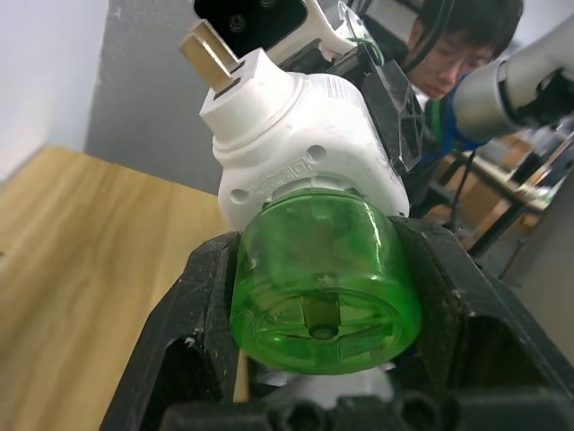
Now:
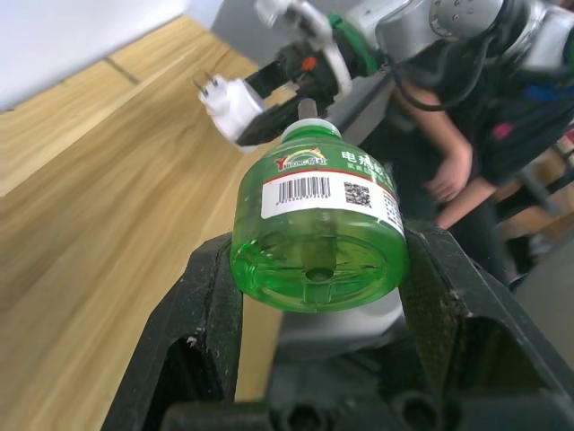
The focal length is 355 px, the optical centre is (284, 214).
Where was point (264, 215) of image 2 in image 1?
moved
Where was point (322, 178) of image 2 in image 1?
moved
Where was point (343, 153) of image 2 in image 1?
moved
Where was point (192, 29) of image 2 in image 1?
[60, 157]
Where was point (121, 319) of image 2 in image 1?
out of view
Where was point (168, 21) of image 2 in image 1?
[28, 159]
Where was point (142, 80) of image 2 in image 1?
[8, 245]
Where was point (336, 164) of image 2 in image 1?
moved
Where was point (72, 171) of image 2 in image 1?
out of view
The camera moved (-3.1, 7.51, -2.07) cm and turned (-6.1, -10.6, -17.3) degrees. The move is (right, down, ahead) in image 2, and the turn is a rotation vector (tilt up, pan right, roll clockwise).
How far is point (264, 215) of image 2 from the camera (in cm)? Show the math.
Match in image 1: it moved, so can't triangulate
Depth by eye ~ 7.6 cm
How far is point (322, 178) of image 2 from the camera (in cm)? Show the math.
Match in image 1: it moved, so can't triangulate
Depth by eye ~ 7.7 cm
